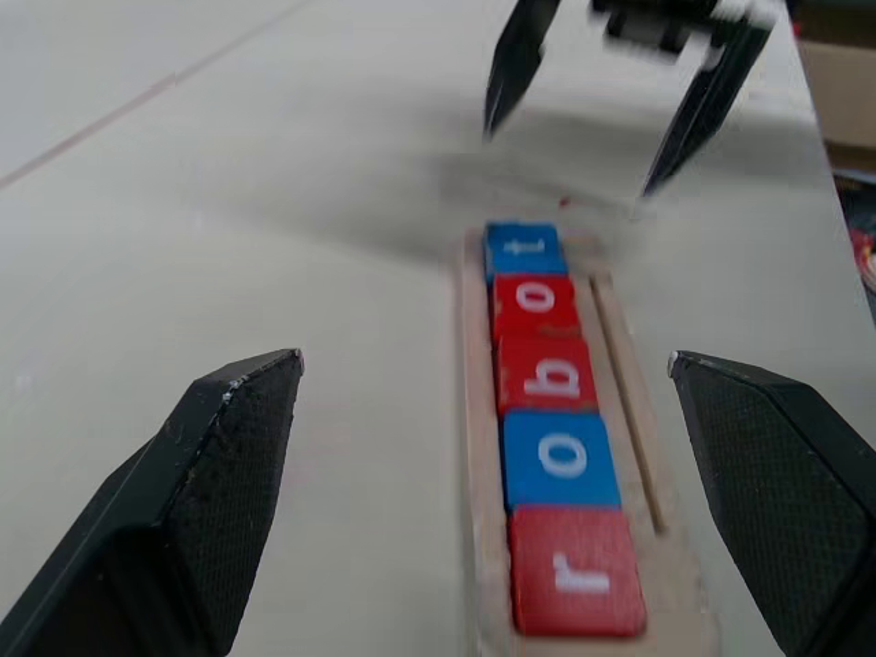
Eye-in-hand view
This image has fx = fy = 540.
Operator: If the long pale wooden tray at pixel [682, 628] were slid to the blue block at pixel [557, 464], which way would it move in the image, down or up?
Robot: Up
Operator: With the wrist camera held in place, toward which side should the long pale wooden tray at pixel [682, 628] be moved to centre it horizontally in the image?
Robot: Left
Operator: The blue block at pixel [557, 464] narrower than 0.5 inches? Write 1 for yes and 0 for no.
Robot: 0
